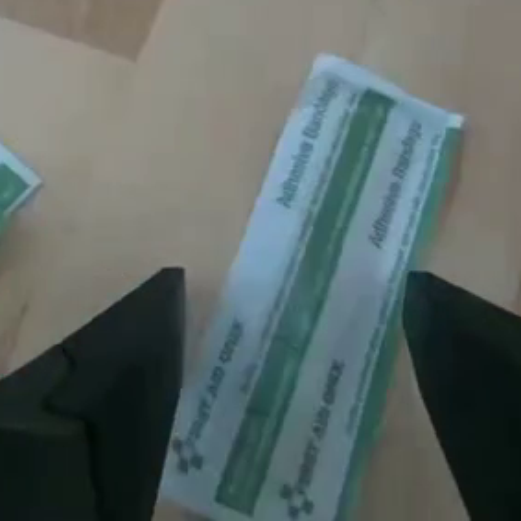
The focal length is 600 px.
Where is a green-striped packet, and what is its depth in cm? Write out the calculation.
Position in the image: (282, 393)
Endpoints: (228, 273), (396, 328)
Apparent size = √((396 - 228)² + (328 - 273)²) = 177 px
Actual size ≈ 3.0 cm
Distance from the camera = focal length × actual size / apparent size = 600 × 3.0 / 177 = 10.2 cm
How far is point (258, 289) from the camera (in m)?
0.101
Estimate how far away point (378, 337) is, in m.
0.102
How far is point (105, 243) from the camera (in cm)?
9.4
